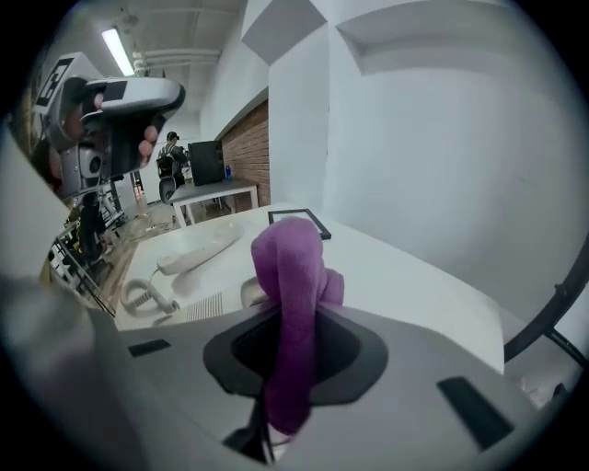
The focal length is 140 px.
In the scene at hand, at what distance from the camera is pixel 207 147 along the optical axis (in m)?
1.261

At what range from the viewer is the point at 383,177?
0.448 m

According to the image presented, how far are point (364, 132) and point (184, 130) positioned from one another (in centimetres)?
515.1

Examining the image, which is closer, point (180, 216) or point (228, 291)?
point (228, 291)

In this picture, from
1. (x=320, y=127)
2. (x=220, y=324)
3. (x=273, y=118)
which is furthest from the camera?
(x=273, y=118)

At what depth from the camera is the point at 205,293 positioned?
0.200 metres

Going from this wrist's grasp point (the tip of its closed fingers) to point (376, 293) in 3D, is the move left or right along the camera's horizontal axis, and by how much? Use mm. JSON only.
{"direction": "right", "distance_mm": 142}

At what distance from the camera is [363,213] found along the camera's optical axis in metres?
0.554

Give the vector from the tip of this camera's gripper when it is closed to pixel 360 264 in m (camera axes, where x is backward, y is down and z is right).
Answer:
(-0.168, 0.012, 0.139)

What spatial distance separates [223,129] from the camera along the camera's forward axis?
4.600 feet

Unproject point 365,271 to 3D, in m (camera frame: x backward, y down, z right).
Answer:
(-0.256, 0.076, 0.136)

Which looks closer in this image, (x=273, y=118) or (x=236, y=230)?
(x=236, y=230)

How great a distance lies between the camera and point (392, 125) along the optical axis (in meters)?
0.350

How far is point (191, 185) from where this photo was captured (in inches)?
57.35

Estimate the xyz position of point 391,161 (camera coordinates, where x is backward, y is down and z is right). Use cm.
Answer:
(-40.5, -25.4, 33.1)

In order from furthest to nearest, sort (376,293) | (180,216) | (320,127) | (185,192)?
(185,192)
(180,216)
(320,127)
(376,293)

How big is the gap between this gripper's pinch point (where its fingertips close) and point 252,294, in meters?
0.057

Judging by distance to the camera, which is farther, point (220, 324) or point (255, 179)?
point (255, 179)

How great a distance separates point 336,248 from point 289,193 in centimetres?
39.8

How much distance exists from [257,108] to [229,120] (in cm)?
45.1

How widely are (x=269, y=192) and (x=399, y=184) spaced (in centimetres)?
101.4

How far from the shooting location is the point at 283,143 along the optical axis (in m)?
0.555

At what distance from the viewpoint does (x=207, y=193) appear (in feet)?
3.557

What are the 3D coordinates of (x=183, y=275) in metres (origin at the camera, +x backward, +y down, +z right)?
(-0.229, 0.084, -0.229)

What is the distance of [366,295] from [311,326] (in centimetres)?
16.5

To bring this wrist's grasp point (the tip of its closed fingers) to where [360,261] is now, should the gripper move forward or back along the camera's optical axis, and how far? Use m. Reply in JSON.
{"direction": "forward", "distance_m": 0.175}

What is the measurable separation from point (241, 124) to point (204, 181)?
2.550 feet
